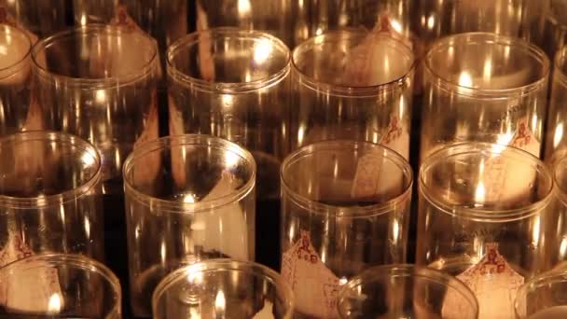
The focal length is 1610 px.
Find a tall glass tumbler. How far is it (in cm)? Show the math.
Pixel: (99, 90)
Edge pixels: (73, 29), (119, 191)
Apparent size = sqrt((119 - 73)**2 + (191 - 29)**2) = 168 px
Physical size ~ 8.7 cm
Distance from the camera = focal length * physical size / apparent size = 1610 * 8.7 / 168 = 83.4 cm
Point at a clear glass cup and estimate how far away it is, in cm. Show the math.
Pixel: (234, 93)
Edge pixels: (193, 34), (279, 188)
Apparent size = sqrt((279 - 193)**2 + (188 - 34)**2) = 176 px
Physical size ~ 9.2 cm
Distance from the camera = focal length * physical size / apparent size = 1610 * 9.2 / 176 = 84.2 cm
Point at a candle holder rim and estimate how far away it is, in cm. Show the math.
Pixel: (182, 143)
Edge pixels: (122, 173), (255, 173)
Apparent size = 255 - 122 = 133 px
Physical size ~ 6.5 cm
Distance from the camera = focal length * physical size / apparent size = 1610 * 6.5 / 133 = 78.7 cm
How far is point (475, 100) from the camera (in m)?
0.812
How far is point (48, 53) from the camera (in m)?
0.858
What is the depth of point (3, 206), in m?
0.748
